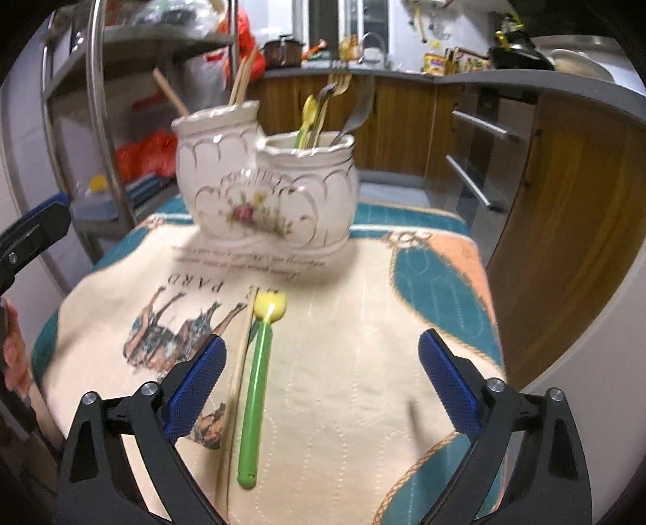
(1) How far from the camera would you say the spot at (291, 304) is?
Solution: approximately 18 cm
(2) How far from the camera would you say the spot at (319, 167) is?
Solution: approximately 17 cm
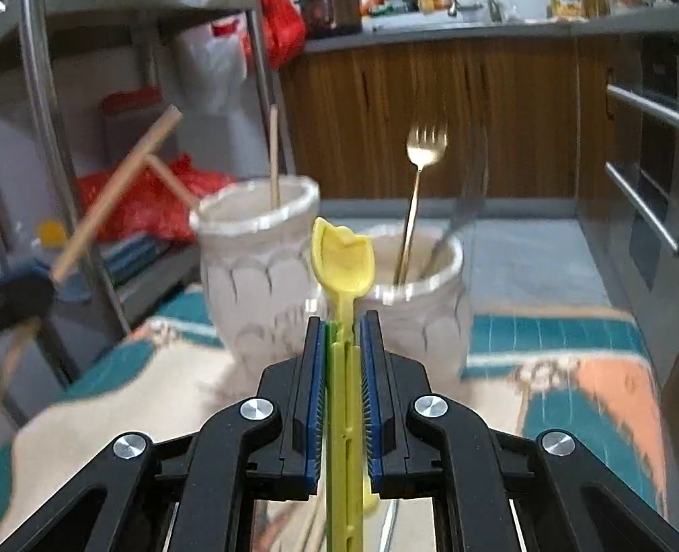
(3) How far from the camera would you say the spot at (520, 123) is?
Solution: approximately 139 cm
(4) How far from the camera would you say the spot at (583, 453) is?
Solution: approximately 6 cm
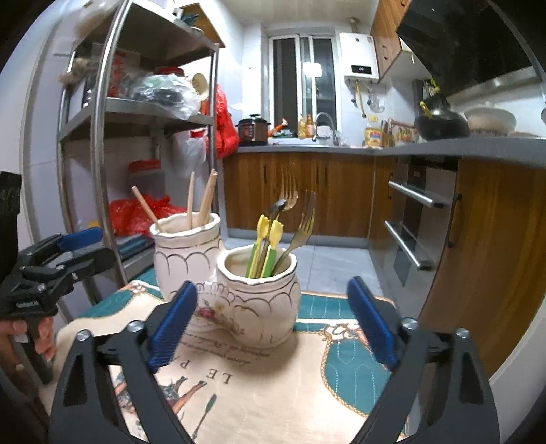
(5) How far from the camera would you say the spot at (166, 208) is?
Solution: approximately 67 cm
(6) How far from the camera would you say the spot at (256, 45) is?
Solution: approximately 162 cm
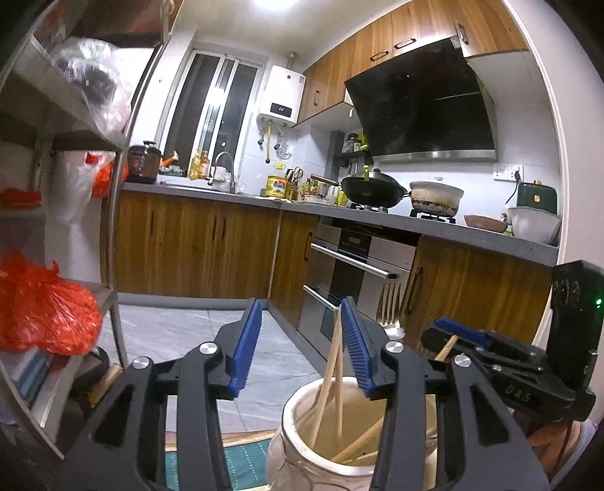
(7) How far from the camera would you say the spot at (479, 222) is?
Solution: approximately 56 cm
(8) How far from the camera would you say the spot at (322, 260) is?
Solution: approximately 109 cm
